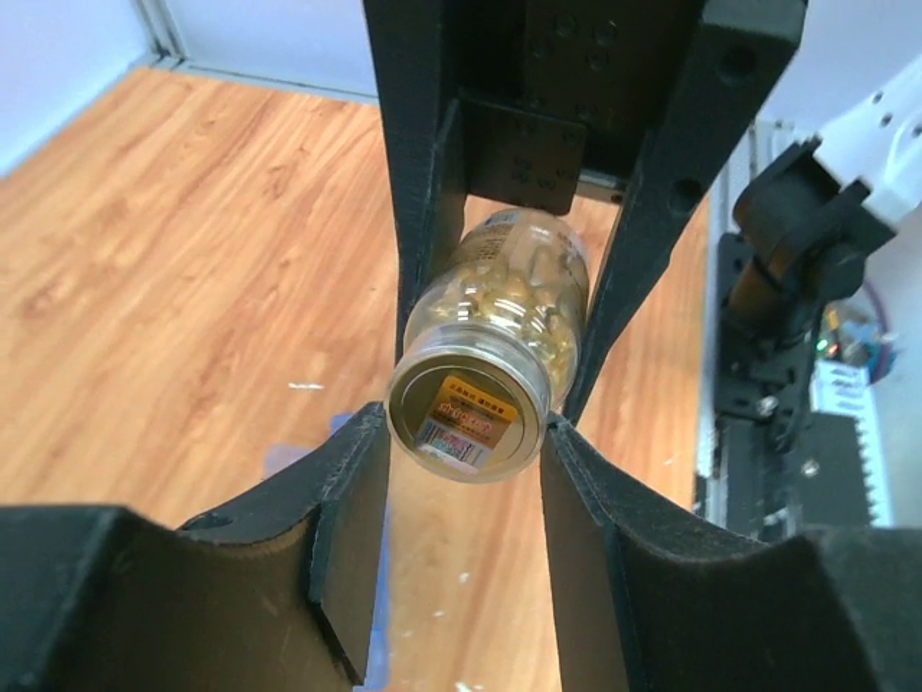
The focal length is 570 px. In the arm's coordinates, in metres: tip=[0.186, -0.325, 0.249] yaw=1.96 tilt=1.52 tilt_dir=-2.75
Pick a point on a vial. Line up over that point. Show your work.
Vial: pixel (484, 368)
Where the gripper would land: (467, 421)
Gap right in the image ≈ 0.005 m
Gap up in the image ≈ -0.001 m
Image right, in the arm's axes = (cos(yaw), sin(yaw)) = (cos(1.96), sin(1.96)) = (-0.379, 0.925)
Image up, in the arm's axes = (-sin(yaw), cos(yaw)) = (-0.925, -0.379)
Move = gap right × image right + gap up × image up = 0.005 × (-0.379, 0.925) + (-0.001) × (-0.925, -0.379) = (-0.001, 0.005) m
Goal = tip + move = (0.186, -0.325) + (-0.001, 0.005) = (0.185, -0.320) m
Distance to move = √((-0.001)² + 0.005²) = 0.005 m
Lined up before the move (within 0.02 m)? 0.005 < 0.02, so yes
